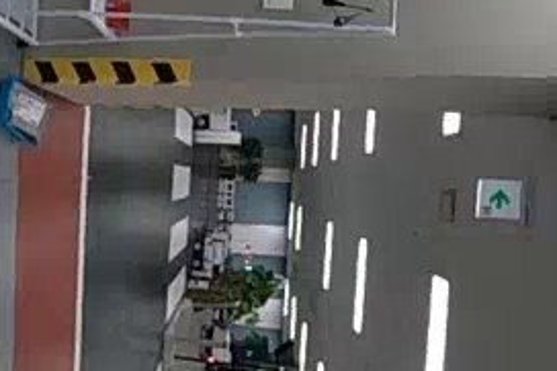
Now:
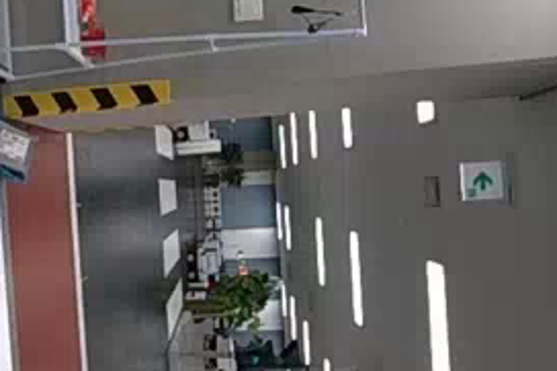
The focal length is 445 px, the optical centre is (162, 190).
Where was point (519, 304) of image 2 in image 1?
[520, 328]
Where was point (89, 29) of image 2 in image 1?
[115, 1]
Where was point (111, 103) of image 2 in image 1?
[130, 78]
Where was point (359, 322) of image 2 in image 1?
[357, 330]
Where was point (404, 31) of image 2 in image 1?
[435, 35]
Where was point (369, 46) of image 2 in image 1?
[394, 46]
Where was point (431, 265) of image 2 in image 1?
[436, 281]
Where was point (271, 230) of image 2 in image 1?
[282, 229]
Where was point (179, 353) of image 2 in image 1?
[174, 337]
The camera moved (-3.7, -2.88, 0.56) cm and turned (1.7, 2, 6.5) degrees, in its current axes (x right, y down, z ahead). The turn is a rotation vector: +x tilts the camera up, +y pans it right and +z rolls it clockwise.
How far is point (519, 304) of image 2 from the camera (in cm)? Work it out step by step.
Same point in image 1: (520, 328)
Lens distortion: too large to triangulate
Depth by eye ≈ 258.2 cm
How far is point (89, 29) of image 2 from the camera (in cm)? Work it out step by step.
Same point in image 1: (115, 1)
Lens distortion: small
Corrected for the turn = (115, 1) rotated by (-1.7, -2, -6.5) degrees = (80, 23)
Disparity in x = 80 - 89 = -9 px, too small to triangulate
Depth by eye ≈ 179.0 cm
